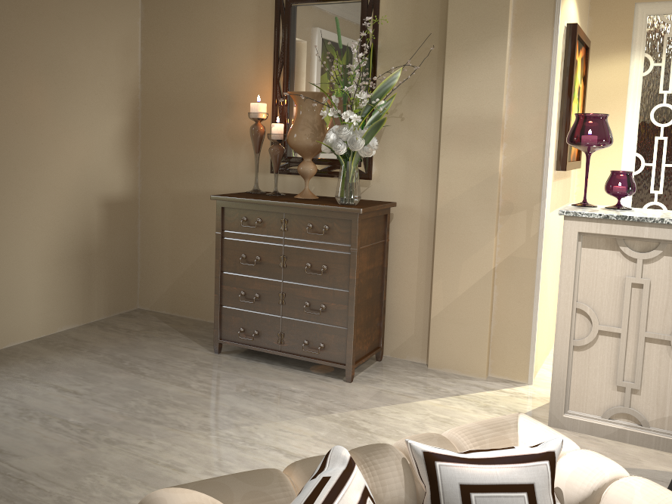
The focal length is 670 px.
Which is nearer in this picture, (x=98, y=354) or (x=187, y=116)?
(x=98, y=354)

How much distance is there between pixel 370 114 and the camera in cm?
333

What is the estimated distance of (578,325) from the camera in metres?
2.66

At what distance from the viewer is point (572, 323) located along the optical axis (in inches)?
105

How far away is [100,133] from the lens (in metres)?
3.77

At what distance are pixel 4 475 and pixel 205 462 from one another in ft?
2.08

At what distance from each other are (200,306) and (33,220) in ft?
3.50

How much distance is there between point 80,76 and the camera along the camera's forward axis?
11.8 ft

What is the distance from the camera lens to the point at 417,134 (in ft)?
10.7

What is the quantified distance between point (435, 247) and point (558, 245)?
78cm

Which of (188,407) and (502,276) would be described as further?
(502,276)

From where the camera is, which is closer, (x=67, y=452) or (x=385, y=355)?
(x=67, y=452)

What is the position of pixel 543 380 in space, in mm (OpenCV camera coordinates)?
(990, 612, 3259)

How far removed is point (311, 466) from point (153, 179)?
3170 mm

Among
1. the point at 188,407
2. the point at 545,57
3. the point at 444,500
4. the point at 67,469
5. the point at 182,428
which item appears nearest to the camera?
the point at 444,500

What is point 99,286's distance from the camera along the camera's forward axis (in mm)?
3910

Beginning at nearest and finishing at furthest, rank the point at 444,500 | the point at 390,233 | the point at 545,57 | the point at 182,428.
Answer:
the point at 444,500 < the point at 182,428 < the point at 545,57 < the point at 390,233

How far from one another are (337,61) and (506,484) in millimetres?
2414

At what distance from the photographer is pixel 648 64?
3756 mm

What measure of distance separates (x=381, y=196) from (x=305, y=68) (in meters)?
0.80

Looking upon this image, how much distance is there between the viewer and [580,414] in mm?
2699

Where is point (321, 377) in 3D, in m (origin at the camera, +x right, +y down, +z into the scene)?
(-0.07, 0.58, 3.17)

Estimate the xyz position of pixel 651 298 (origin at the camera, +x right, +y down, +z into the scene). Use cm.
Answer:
(118, 17, 253)
